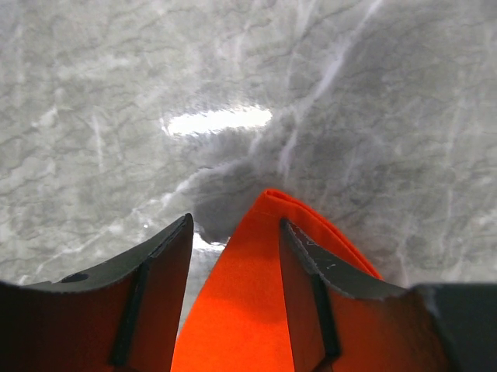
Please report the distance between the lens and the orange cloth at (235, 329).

17.0 centimetres.

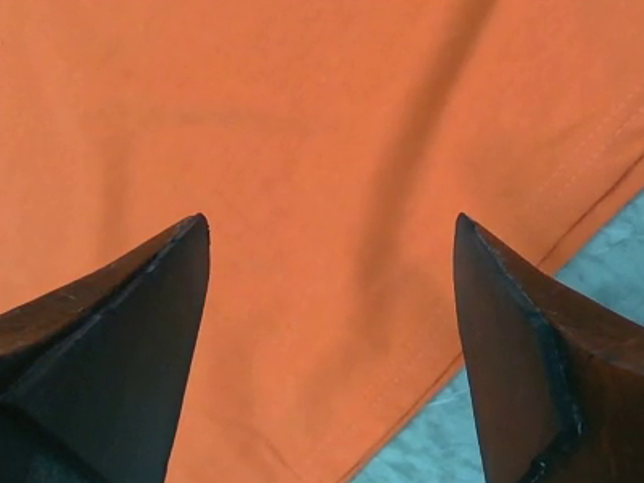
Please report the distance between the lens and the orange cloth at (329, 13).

24.8 centimetres.

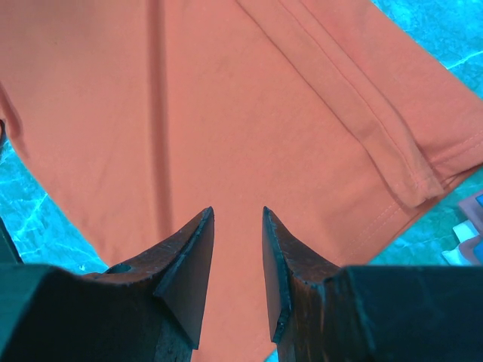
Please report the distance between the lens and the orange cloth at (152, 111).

28.1 centimetres.

